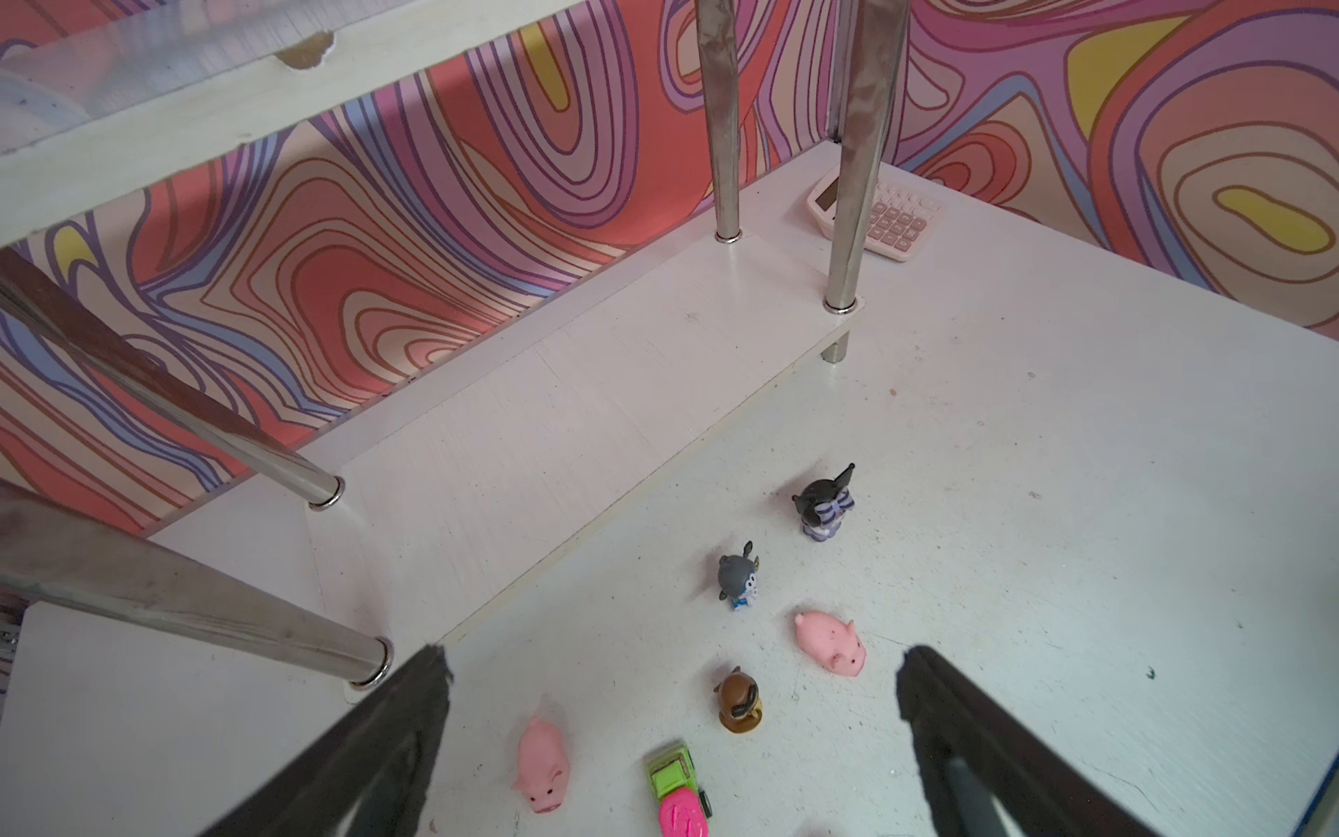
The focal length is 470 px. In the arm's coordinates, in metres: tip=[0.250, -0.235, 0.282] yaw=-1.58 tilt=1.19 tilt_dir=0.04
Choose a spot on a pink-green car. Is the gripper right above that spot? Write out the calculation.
Pink-green car: pixel (680, 789)
Where the gripper would land: (725, 790)
Gap right in the picture ≈ -0.025 m
Gap up in the picture ≈ -0.001 m
Picture right, in the arm's axes = (cos(yaw), sin(yaw)) = (cos(-1.58), sin(-1.58)) = (-0.009, -1.000)
Picture up, in the arm's axes = (-sin(yaw), cos(yaw)) = (1.000, -0.009)
Move = gap right · picture right + gap up · picture up = -0.025 · (-0.009, -1.000) + (-0.001) · (1.000, -0.009) = (-0.001, 0.025) m
New position = tip + move = (0.250, -0.235) + (-0.001, 0.025) = (0.249, -0.210) m
Length of the move = √((-0.001)² + 0.025²) = 0.025 m
Lined up (within 0.02 m)? 0.025 ≥ 0.02, so no
